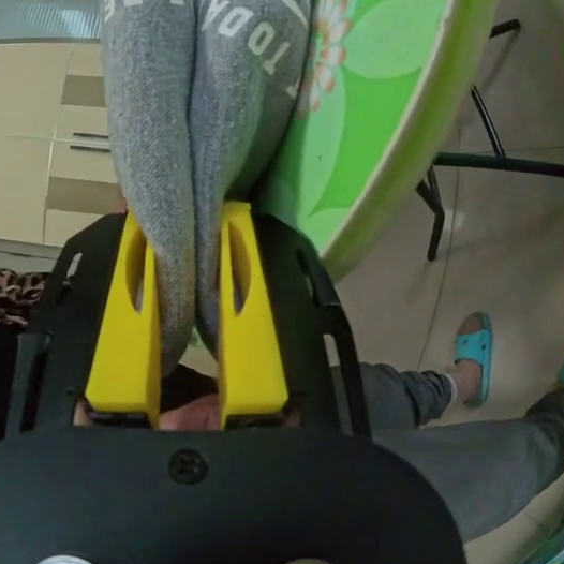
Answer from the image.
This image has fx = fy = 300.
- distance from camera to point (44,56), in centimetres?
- Around 79.4 cm.
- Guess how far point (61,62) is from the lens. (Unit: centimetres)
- Around 84.2 cm.
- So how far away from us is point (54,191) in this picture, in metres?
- Around 0.993 m.
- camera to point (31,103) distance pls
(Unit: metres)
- Around 0.836 m.
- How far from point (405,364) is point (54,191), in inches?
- Around 67.2 in.
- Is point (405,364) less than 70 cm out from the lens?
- No.
